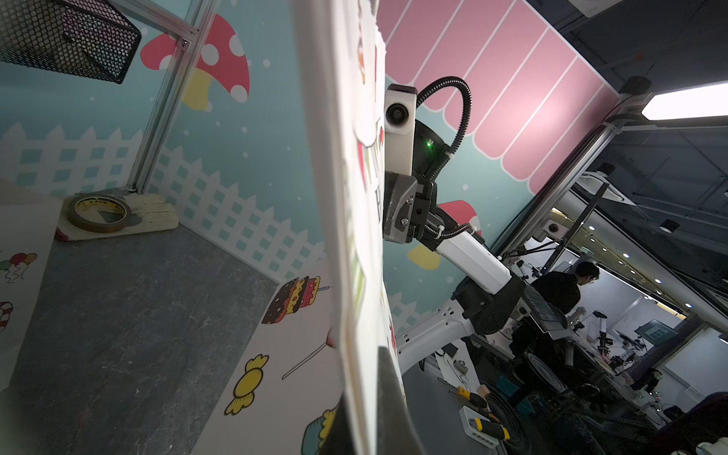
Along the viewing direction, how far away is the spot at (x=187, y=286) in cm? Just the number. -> 57.1
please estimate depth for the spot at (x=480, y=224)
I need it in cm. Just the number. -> 74.6
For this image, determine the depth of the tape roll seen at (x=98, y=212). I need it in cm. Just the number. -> 56.4
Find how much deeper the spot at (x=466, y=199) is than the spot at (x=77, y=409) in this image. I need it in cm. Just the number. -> 39.4
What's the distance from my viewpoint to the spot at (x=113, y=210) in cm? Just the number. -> 58.8
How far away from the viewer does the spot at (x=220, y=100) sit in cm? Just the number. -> 69.2
